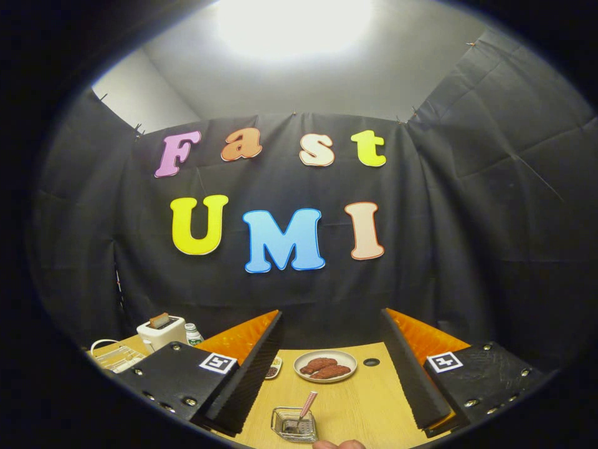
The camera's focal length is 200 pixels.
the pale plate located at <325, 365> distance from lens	49.3 centimeters
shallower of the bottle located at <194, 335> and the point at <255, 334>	The point at <255, 334>
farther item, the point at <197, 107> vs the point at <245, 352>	The point at <197, 107>
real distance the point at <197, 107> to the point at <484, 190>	269.5 centimeters
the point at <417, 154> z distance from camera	94.4 centimeters
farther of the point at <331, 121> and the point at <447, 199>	The point at <331, 121>
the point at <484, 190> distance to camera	51.7 centimeters
